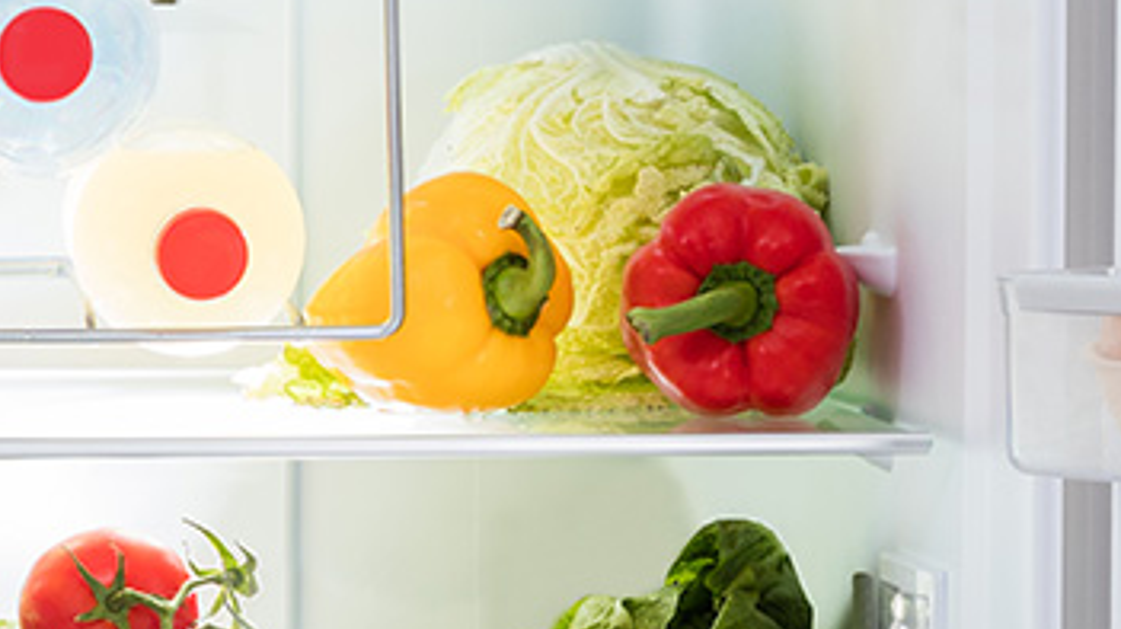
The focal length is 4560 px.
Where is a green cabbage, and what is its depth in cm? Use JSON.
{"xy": [611, 174], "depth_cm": 181.6}
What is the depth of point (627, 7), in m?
2.001
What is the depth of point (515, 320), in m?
1.766
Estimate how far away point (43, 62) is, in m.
1.772
